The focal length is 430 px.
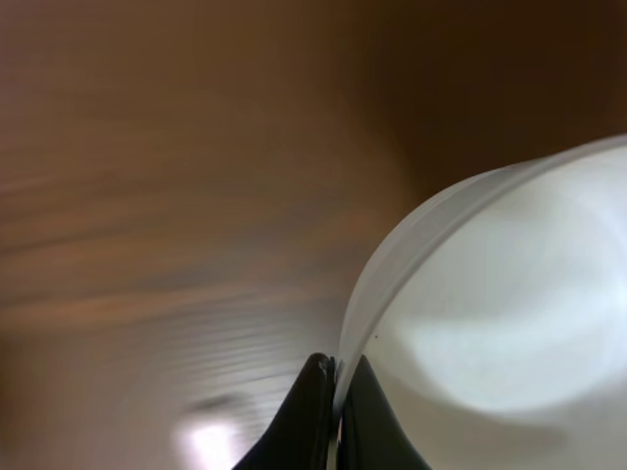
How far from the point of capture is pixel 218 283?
0.22m

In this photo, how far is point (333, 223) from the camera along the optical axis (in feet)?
0.67

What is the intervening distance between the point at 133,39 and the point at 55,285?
0.13 m

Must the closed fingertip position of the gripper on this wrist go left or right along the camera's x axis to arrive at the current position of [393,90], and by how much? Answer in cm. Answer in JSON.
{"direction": "right", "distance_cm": 3.3}

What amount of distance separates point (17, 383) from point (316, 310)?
17.2 cm

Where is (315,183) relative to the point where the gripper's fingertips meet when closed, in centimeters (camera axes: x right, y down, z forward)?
(-0.3, -5.9, 11.0)

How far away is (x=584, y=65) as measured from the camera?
182 millimetres

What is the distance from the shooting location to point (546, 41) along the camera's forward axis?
18.3cm

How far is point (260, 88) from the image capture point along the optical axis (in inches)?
7.97

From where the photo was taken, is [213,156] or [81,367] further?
[81,367]

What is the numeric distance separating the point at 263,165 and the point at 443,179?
86 mm

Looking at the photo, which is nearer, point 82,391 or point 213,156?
point 213,156

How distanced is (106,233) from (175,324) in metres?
0.06

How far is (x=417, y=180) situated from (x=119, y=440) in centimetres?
21.0

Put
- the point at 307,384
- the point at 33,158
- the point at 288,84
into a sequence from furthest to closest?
the point at 33,158 → the point at 288,84 → the point at 307,384

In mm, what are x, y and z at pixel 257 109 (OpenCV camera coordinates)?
(-26, -60, 204)

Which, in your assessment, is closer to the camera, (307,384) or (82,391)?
(307,384)

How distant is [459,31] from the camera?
7.39 inches

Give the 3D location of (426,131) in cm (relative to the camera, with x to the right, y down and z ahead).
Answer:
(5.3, -4.8, 19.5)

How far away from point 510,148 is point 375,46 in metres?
0.08

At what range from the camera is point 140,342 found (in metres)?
0.23

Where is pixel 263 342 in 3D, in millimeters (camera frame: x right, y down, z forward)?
(-25, 55, 217)

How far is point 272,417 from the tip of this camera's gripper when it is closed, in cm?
14.2

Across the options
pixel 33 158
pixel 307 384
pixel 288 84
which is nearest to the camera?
pixel 307 384

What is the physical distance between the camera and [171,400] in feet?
0.75

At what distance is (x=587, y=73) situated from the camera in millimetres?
182

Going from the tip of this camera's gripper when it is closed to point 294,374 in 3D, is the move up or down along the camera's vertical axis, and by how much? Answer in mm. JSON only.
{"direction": "down", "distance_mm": 36}
